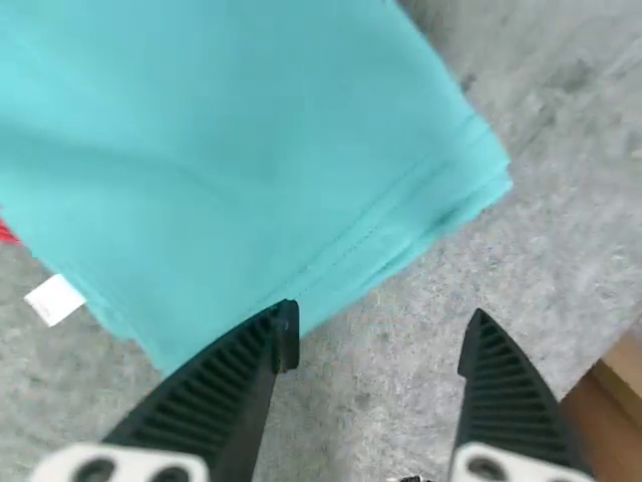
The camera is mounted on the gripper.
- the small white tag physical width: 1.6cm
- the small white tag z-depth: 15.9cm
